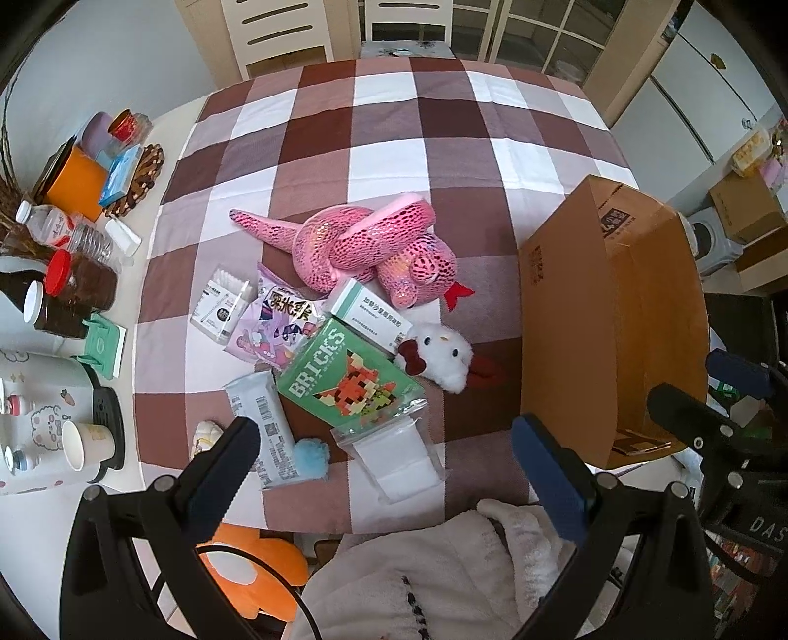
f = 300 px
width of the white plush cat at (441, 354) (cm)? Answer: 5.6cm
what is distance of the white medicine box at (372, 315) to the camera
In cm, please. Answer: 28.8cm
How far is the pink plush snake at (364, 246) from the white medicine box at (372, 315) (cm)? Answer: 6.8cm
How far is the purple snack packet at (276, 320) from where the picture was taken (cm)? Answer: 29.3cm
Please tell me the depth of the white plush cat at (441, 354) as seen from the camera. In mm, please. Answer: 284mm
